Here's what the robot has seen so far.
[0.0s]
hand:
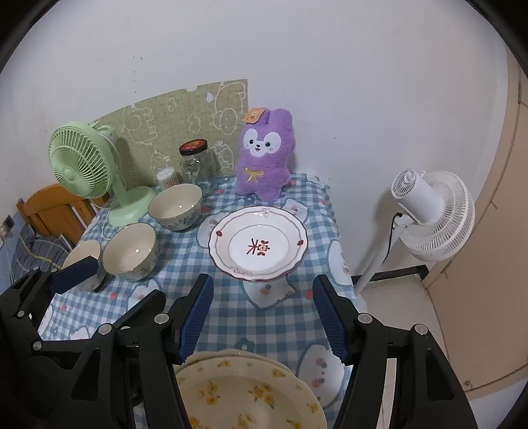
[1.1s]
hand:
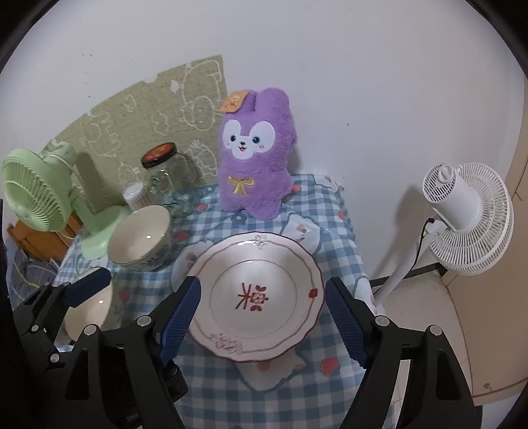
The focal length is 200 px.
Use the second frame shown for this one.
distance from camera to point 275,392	17.0 centimeters.
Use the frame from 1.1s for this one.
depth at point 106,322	18.0 centimeters.
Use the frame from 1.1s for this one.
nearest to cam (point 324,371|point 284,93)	Point 324,371.
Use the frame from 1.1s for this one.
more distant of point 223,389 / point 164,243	Point 164,243.
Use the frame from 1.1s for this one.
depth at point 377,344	6.1 centimeters.
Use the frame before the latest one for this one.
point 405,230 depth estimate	51.6 centimeters.
